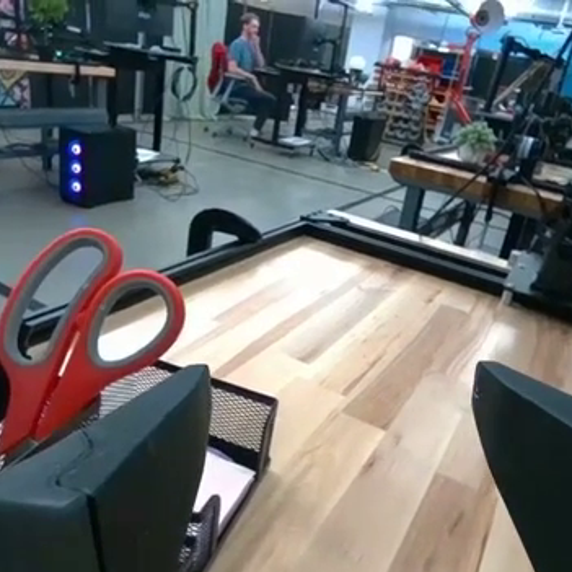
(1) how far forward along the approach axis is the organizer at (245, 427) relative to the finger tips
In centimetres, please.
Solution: 19.2 centimeters
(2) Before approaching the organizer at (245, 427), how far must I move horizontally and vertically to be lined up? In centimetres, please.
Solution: 4.8 centimeters to the left; 13.8 centimeters down
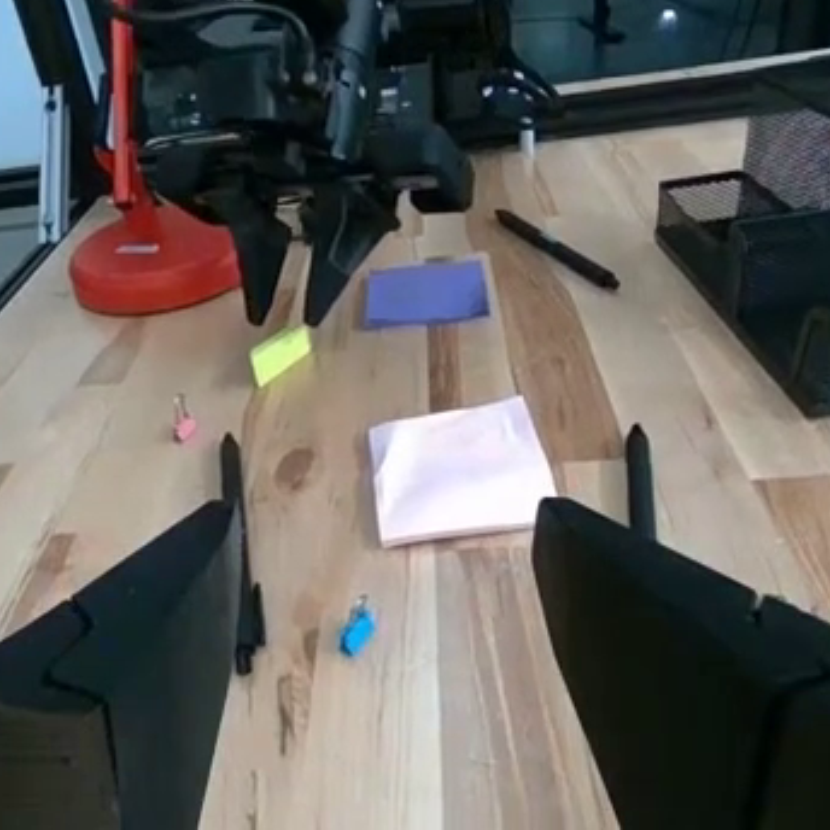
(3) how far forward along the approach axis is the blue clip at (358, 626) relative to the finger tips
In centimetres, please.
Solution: 14.7 centimeters
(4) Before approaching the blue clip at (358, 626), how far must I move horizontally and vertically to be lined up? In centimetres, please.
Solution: 0.1 centimeters to the left; 12.7 centimeters down
